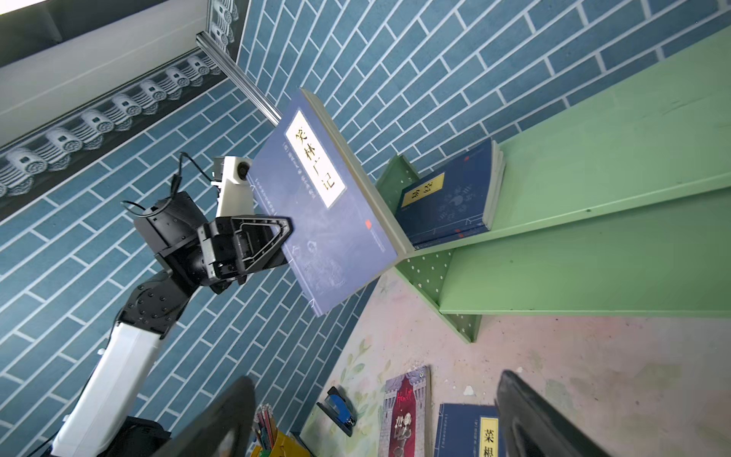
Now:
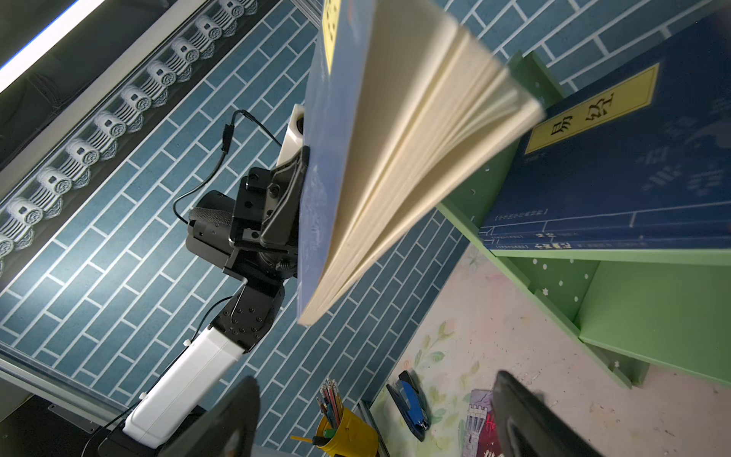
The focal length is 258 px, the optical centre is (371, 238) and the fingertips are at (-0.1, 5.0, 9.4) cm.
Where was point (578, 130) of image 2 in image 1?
[421, 196]
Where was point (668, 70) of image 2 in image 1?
[447, 175]
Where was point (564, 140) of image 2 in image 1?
[416, 200]
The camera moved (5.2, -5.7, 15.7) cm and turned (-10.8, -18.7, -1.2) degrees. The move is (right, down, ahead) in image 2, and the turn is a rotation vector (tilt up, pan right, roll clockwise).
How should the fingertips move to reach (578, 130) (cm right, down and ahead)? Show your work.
Match in image 1: (421, 196)
Lens distortion: small
Corrected for the turn = (421, 196) rotated by (10.8, 18.7, 1.2) degrees = (526, 136)
Parallax in x = 526 − 578 = -52 px
Pixels from centre = 526 − 371 = 155 px
Depth = (focal length × move right − pixels from centre × move ahead) ÷ parallax = (258 × 5.2 − 155 × 15.7) ÷ (-52) = (1341.6 − 2433.5) ÷ (-52) = -1091.9 ÷ (-52) = 21.0 cm
Right of the camera ≈ 16.8 cm
Down from the camera ≈ -8.3 cm
From the fingertips = (right, down, depth) − fingertips = (16.8, -8.3, 21.0) − (-0.1, 5.0, 9.4) = (16.9, -13.3, 11.6) cm
Between the fingers? no
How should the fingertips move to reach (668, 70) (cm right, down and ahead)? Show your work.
Match in image 1: (447, 175)
Lens distortion: small
Corrected for the turn = (447, 175) rotated by (10.8, 18.7, 1.2) degrees = (566, 106)
Parallax in x = 566 − 668 = -102 px
Pixels from centre = 566 − 371 = 195 px
Depth = (focal length × move right − pixels from centre × move ahead) ÷ parallax = (258 × 5.2 − 195 × 15.7) ÷ (-102) = (1341.6 − 3061.5) ÷ (-102) = -1719.9 ÷ (-102) = 16.9 cm
Right of the camera ≈ 19.4 cm
Down from the camera ≈ -10.4 cm
From the fingertips = (right, down, depth) − fingertips = (19.4, -10.4, 16.9) − (-0.1, 5.0, 9.4) = (19.5, -15.4, 7.5) cm
Between the fingers? no
